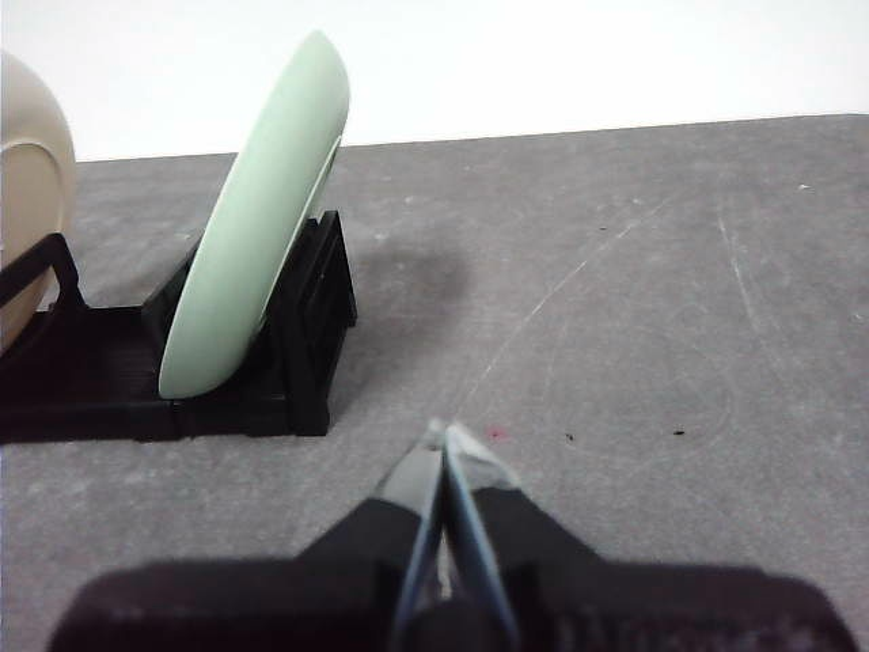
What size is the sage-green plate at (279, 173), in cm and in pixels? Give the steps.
Physical size ≈ 16.7 cm
Edge pixels: (179, 396), (334, 49)
Apparent size = √((334 - 179)² + (396 - 49)²) = 380 px
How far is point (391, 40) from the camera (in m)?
0.673
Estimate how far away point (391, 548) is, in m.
0.081
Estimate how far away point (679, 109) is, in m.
0.694
